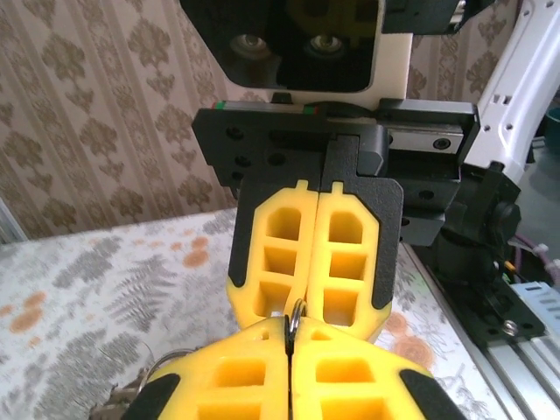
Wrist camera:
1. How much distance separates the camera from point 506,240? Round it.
0.34 meters.
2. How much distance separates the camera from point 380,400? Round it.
0.06 meters.
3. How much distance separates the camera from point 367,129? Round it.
0.11 meters.
